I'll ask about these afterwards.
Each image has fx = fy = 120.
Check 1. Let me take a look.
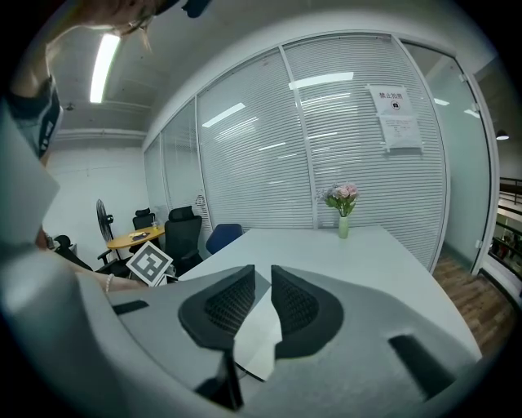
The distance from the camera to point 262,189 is 98 cm.
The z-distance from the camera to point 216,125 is 106 cm.
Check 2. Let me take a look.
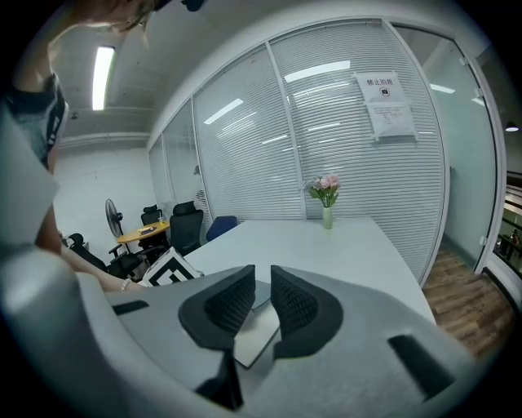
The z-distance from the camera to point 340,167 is 70 cm.
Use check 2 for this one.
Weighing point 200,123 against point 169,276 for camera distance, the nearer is point 169,276.
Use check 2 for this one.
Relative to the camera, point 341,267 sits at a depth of 35 cm.
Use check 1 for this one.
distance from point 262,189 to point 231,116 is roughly 76 cm
